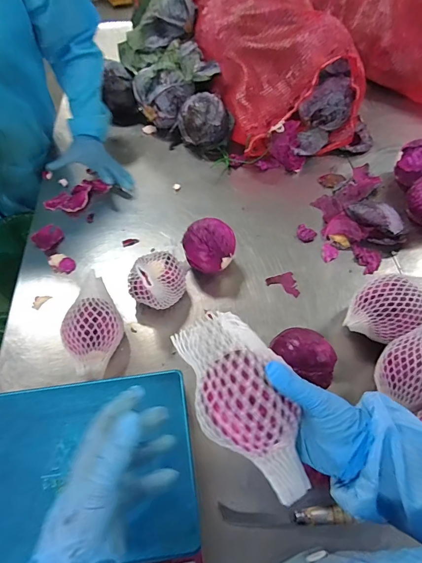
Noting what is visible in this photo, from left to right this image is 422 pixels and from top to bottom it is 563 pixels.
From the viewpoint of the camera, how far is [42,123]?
2.967 ft

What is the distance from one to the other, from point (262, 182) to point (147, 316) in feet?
1.528

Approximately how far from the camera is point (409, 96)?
1145 millimetres

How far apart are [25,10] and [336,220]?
736mm

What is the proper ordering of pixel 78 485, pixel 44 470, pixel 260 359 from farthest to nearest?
pixel 44 470 → pixel 260 359 → pixel 78 485

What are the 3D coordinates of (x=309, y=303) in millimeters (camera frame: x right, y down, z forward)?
(196, 45, 743)

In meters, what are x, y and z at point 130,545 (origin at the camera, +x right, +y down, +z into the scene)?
(-0.090, 0.296, 0.419)

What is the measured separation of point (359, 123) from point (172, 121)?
1.676 ft

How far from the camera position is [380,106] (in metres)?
1.135

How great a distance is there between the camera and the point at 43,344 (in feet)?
2.229

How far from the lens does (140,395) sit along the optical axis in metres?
0.392

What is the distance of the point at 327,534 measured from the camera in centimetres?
53.7

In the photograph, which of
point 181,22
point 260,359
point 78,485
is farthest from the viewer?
point 181,22

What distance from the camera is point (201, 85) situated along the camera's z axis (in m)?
1.006

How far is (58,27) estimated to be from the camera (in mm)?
752

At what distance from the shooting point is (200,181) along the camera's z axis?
92.9cm

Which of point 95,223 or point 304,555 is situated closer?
point 304,555

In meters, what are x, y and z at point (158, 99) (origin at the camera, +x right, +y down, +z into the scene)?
(-0.137, -0.471, 0.966)

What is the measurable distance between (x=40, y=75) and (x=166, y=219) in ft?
1.344

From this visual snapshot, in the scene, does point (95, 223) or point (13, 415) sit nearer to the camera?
point (13, 415)

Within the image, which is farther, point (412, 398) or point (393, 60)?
point (393, 60)

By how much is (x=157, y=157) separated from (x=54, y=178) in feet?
0.873

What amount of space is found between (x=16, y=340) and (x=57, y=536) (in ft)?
1.589
